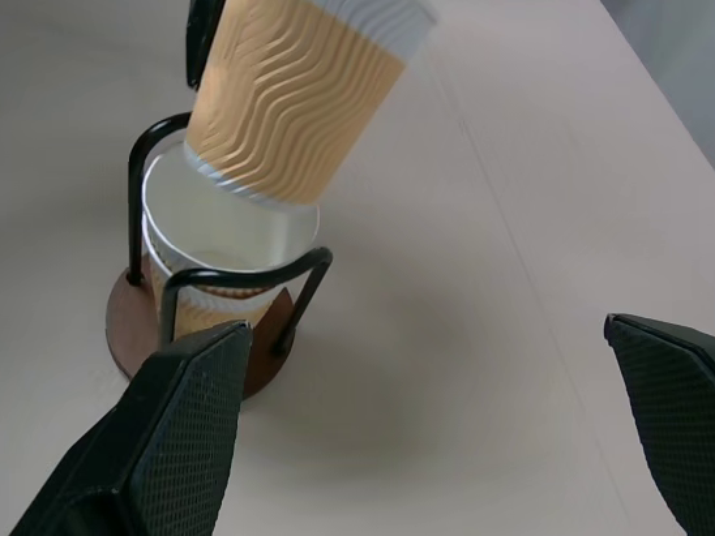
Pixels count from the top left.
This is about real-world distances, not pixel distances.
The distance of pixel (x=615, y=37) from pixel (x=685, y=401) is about 796 millimeters.
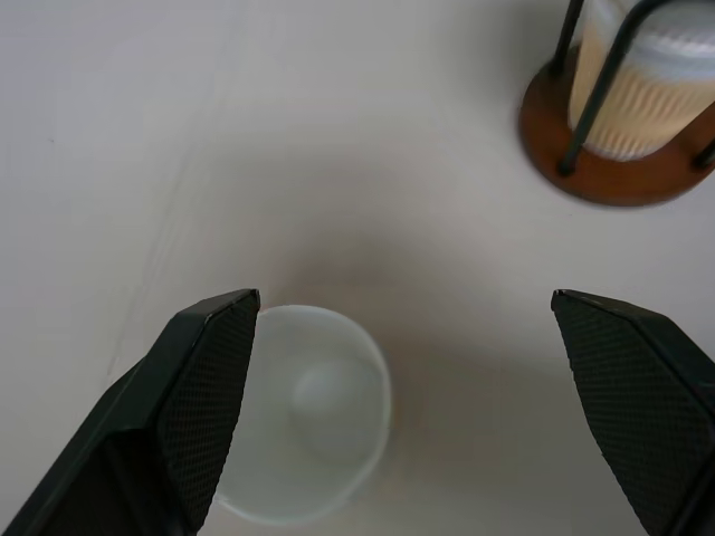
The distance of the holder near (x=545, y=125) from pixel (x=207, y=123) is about 211 millimeters.
